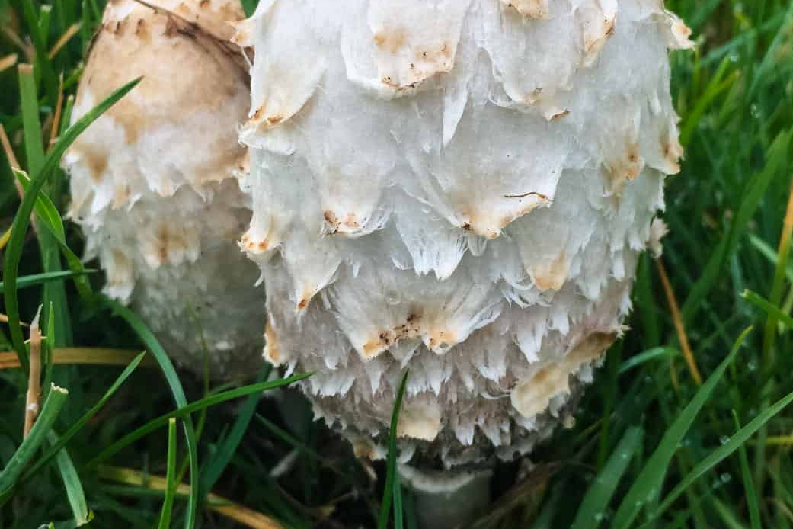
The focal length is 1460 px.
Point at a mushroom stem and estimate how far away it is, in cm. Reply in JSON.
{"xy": [446, 501], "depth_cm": 23.9}
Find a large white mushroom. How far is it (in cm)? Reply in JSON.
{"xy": [452, 109], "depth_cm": 18.2}
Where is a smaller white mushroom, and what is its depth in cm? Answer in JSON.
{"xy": [171, 169], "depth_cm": 21.2}
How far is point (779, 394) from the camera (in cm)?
24.3
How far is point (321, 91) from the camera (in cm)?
18.6
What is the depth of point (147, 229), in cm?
21.6
